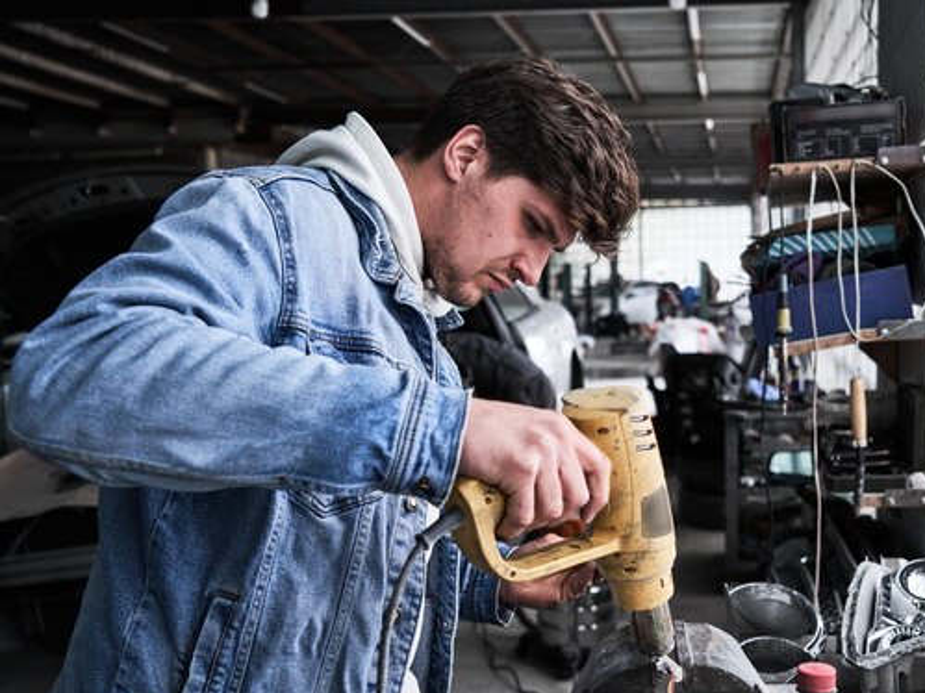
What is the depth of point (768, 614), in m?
2.057
